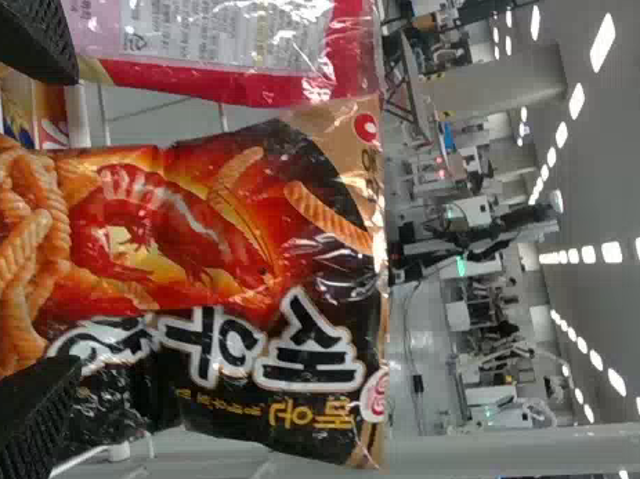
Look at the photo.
The crackers @ (194, 262) lies at roughly 22.0 cm from the camera.
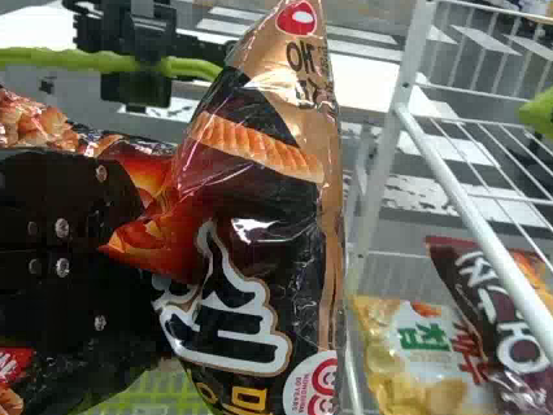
The spicy shrimp crackers @ (278, 228) lies at roughly 14.1 cm from the camera.
